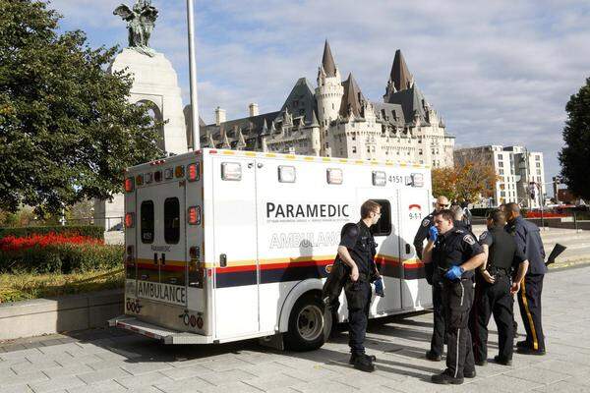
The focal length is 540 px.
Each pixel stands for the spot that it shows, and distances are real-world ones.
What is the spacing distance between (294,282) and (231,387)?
1.87 meters

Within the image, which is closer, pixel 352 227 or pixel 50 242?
pixel 352 227

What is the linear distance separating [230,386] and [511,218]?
4.13 m

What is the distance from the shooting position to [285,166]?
7.50m

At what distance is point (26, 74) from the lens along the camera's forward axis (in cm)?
1188

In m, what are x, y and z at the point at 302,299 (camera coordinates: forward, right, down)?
(7.48, 0.10, 1.42)

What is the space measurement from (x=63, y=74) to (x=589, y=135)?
4848cm

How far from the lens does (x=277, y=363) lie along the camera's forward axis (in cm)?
690

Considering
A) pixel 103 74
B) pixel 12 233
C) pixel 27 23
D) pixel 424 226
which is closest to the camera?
pixel 424 226

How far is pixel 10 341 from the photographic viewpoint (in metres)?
8.64

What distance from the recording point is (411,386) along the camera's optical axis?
227 inches

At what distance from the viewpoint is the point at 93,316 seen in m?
9.58

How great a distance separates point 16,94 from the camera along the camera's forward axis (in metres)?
12.4

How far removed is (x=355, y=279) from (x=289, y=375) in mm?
1368

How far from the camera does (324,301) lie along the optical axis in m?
7.05

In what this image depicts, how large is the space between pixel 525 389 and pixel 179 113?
2691 cm

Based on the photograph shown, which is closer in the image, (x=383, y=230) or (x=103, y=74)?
(x=383, y=230)

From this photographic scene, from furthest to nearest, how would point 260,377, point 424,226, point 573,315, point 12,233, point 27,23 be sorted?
point 12,233 → point 27,23 → point 573,315 → point 424,226 → point 260,377

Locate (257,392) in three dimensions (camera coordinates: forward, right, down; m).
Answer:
(5.72, -0.40, 2.08)

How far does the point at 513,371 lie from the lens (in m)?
6.21

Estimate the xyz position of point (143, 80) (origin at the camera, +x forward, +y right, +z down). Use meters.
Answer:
(29.09, -8.19, -6.28)

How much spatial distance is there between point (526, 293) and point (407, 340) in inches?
75.8

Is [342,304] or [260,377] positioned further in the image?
[342,304]
